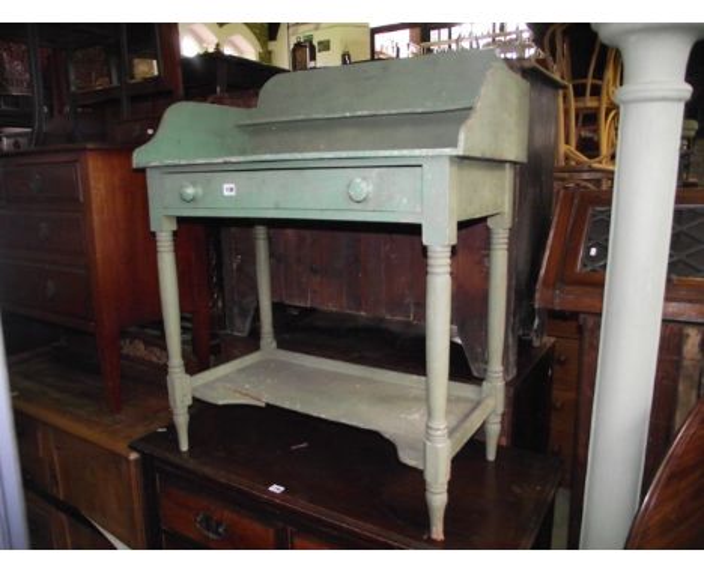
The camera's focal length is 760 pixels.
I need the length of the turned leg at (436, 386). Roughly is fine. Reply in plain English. The actual length of the turned leg at (436, 386) is close to 51 centimeters.
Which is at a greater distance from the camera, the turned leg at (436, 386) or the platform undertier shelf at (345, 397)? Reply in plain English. Between the turned leg at (436, 386) and the platform undertier shelf at (345, 397), the more distant from the lens is the platform undertier shelf.
